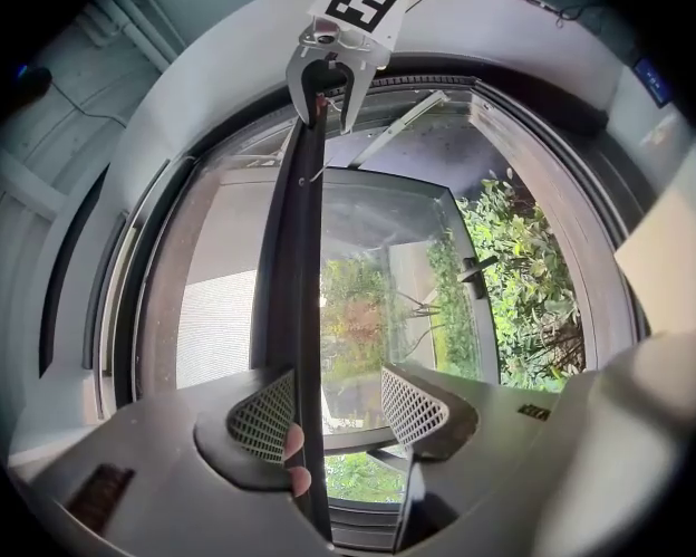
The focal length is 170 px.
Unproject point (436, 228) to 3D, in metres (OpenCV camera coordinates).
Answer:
(0.290, -0.165, 0.508)

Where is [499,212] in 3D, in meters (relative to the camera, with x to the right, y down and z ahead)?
(0.472, -0.208, 0.408)

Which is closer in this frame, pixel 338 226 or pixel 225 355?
pixel 225 355

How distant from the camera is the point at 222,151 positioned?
1.073 ft

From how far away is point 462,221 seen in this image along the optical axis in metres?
0.452

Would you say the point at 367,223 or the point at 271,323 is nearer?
the point at 271,323

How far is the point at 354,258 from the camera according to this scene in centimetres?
41.2

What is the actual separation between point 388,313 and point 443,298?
0.553ft

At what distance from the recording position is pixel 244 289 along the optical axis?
0.333 meters

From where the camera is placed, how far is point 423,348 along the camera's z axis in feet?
1.196

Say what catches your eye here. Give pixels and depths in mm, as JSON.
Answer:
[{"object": "bar", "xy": [302, 275], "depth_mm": 102}]

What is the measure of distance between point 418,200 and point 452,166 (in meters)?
0.217

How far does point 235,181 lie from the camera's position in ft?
1.383

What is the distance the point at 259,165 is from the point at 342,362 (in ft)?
1.832

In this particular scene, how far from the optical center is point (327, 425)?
0.865ft

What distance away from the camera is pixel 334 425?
0.869 ft

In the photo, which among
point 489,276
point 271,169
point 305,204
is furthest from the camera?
point 489,276

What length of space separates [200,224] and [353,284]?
434 mm
